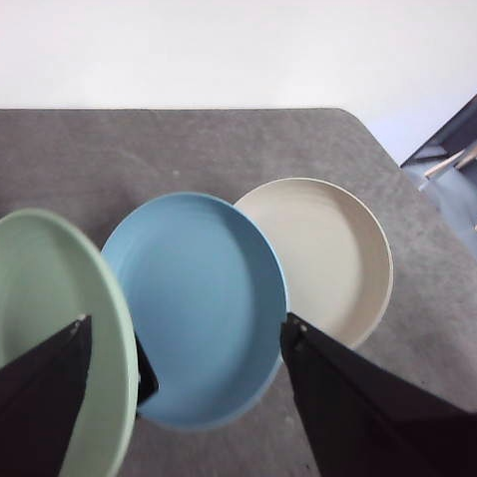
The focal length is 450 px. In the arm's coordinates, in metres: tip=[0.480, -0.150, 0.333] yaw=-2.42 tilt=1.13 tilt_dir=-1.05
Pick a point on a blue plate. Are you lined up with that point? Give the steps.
Blue plate: pixel (196, 308)
Spot straight below the gripper: below the picture
Error right in the picture ≈ 0.096 m
Error up in the picture ≈ 0.158 m
Picture right, in the arm's axes = (cos(yaw), sin(yaw)) = (cos(-2.42), sin(-2.42)) = (-0.751, -0.661)
Picture up, in the arm's axes = (-sin(yaw), cos(yaw)) = (0.661, -0.751)
Move = error right * picture right + error up * picture up = 0.096 * (-0.751, -0.661) + 0.158 * (0.661, -0.751) = (0.032, -0.182) m
New position = tip + move = (0.480, -0.150) + (0.032, -0.182) = (0.512, -0.332) m
Distance to move = sqrt(0.032^2 + (-0.182)^2) = 0.185 m
Lined up (within 0.02 m)? 0.185 >= 0.02, so no
